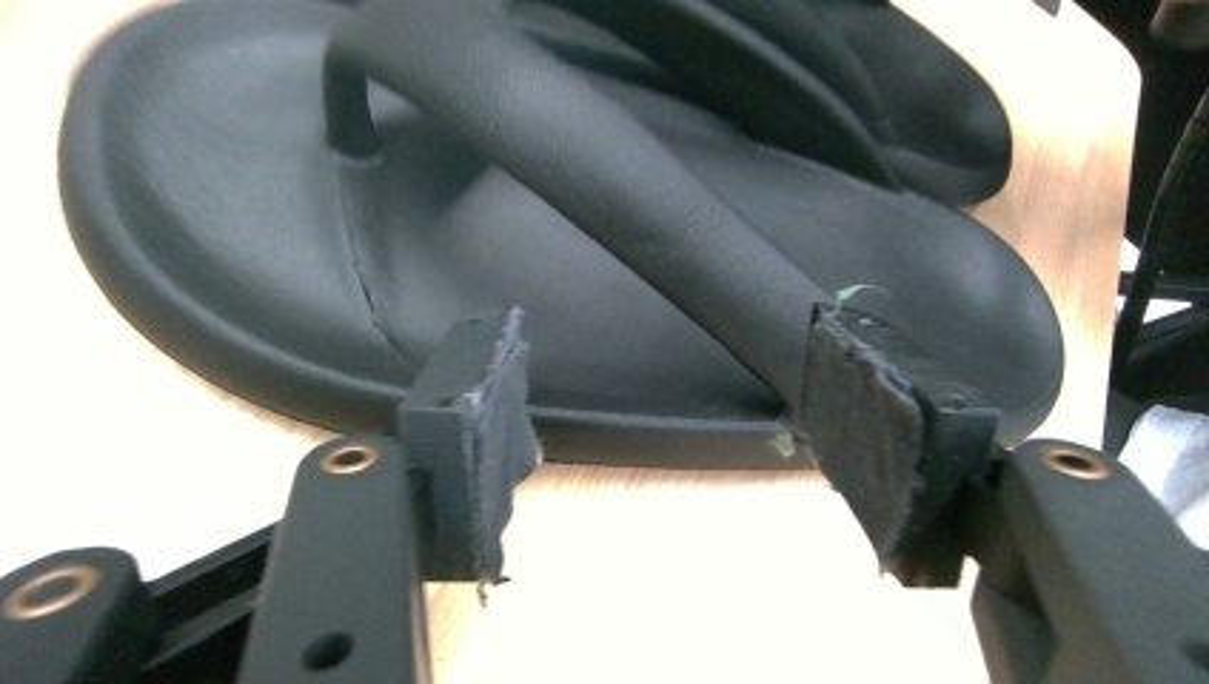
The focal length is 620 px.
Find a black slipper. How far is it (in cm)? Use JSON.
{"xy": [295, 235], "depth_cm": 14.3}
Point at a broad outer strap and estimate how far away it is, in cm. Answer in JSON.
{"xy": [443, 49], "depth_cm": 12.4}
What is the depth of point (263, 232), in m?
0.14
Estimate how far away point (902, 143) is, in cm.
23.7
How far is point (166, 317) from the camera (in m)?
0.13
